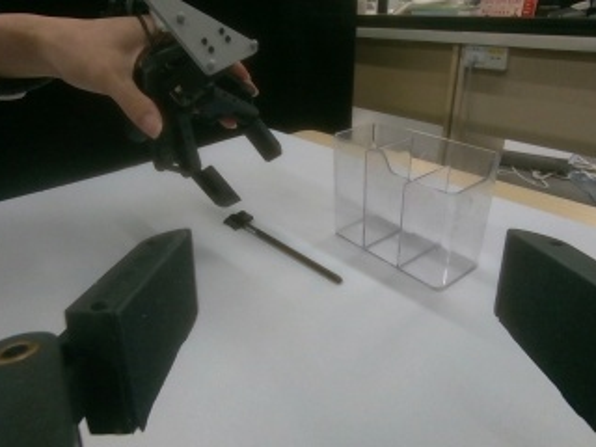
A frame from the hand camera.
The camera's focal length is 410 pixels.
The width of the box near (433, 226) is 13 cm.
